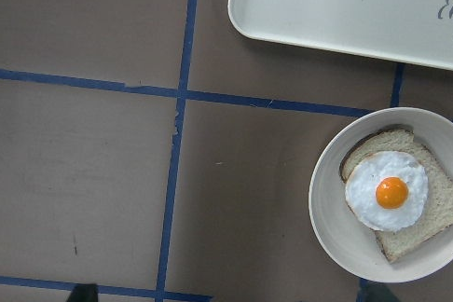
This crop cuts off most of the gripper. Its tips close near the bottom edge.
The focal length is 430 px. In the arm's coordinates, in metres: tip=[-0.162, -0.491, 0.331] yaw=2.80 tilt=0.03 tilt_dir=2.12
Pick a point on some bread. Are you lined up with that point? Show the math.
Bread: at (446, 208)
Going straight down, the gripper lands at: (197, 153)
Offset right in the picture ≈ 0.278 m
Offset up in the picture ≈ -0.062 m
Picture right, in the arm's axes = (cos(yaw), sin(yaw)) = (cos(2.80), sin(2.80)) = (-0.942, 0.335)
Picture up, in the arm's axes = (-sin(yaw), cos(yaw)) = (-0.335, -0.942)
Move = offset right × picture right + offset up × picture up = 0.278 × (-0.942, 0.335) + (-0.062) × (-0.335, -0.942) = (-0.241, 0.152) m
Target = tip + move = (-0.162, -0.491) + (-0.241, 0.152) = (-0.403, -0.339) m
Distance to move = √((-0.241)² + 0.152²) = 0.285 m
Lined up (within 0.02 m)? 0.285 ≥ 0.02, so no
